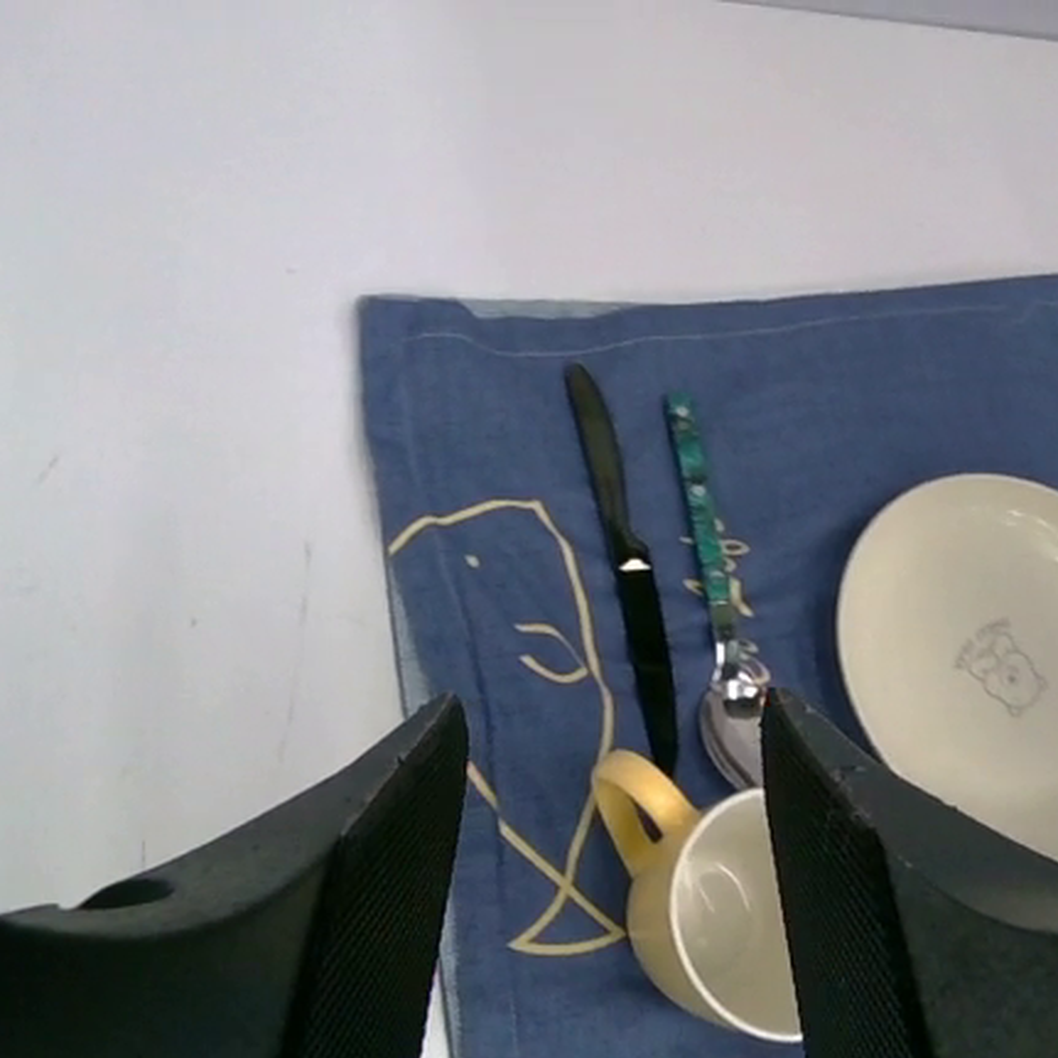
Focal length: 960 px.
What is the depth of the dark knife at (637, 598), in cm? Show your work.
Physical size ≈ 20.0 cm
Edges: (584, 369), (676, 763)
Size in pixels = √((676 − 584)² + (763 − 369)²) = 405 px
Distance from the camera = focal length × physical size / size in pixels = 960 × 20.0 / 405 = 47.4 cm
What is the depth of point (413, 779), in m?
0.11
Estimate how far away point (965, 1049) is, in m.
0.06
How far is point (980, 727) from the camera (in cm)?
46.2
